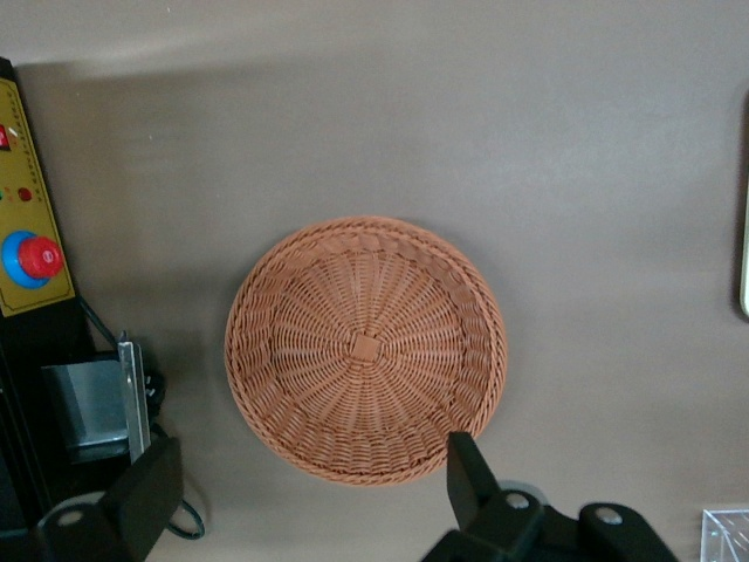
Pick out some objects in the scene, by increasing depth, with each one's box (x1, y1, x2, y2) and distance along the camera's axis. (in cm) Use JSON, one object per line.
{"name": "yellow control box", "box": [0, 78, 75, 317], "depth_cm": 46.5}
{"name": "round wicker basket", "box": [225, 217, 507, 485], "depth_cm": 51.3}

